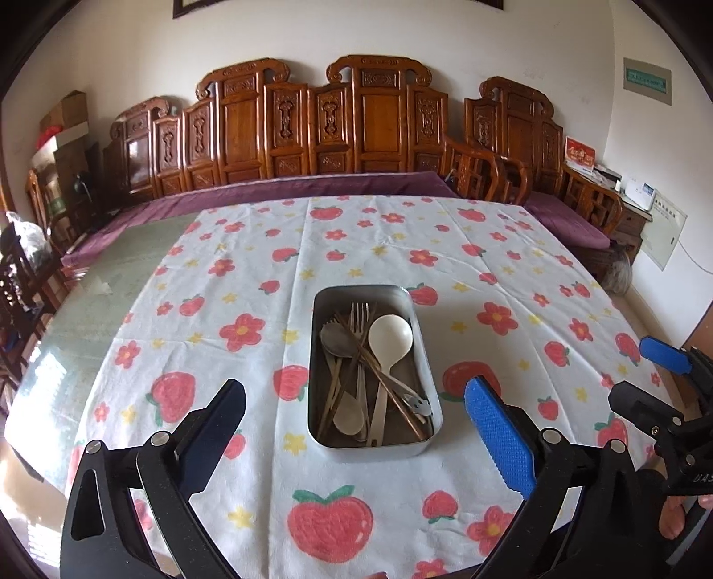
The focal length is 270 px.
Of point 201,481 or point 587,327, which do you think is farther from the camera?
point 587,327

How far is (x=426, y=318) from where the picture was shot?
1.266ft

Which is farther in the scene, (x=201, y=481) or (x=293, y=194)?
(x=293, y=194)

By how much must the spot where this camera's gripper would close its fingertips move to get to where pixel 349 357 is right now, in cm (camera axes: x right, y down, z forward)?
(-0.8, 3.2, 19.9)

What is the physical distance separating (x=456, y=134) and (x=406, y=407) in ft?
4.772

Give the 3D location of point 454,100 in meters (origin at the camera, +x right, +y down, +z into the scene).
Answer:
(0.516, -1.067, 1.082)

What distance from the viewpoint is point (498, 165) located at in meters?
0.742

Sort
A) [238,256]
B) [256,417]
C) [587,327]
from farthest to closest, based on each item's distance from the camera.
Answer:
1. [238,256]
2. [587,327]
3. [256,417]

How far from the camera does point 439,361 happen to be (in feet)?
1.087

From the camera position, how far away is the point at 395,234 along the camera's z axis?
1.842 ft

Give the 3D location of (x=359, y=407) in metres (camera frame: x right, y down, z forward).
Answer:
(0.003, 0.109, 0.272)

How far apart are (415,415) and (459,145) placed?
1.159 m

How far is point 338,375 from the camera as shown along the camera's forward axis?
307 millimetres

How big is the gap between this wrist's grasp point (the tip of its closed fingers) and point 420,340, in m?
0.175

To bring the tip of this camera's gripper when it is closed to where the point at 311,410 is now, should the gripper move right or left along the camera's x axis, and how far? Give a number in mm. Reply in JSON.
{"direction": "left", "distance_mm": 41}

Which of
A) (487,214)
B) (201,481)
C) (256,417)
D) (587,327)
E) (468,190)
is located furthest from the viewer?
(468,190)

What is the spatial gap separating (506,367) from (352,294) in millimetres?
232

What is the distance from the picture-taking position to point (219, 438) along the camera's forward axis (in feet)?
0.273

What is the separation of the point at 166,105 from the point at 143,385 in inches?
61.52

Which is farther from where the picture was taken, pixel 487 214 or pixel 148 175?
pixel 148 175

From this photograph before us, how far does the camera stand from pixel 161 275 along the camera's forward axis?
0.468 meters

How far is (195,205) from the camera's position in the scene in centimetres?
102.2

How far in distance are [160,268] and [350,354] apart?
473mm

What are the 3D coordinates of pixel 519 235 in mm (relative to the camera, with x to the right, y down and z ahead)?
(414, -170, 590)

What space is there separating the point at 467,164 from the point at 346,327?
3.224 ft

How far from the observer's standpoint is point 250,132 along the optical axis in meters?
1.103

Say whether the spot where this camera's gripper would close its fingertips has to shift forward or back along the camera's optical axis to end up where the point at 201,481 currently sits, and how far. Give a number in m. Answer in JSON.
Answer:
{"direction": "back", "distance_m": 0.065}
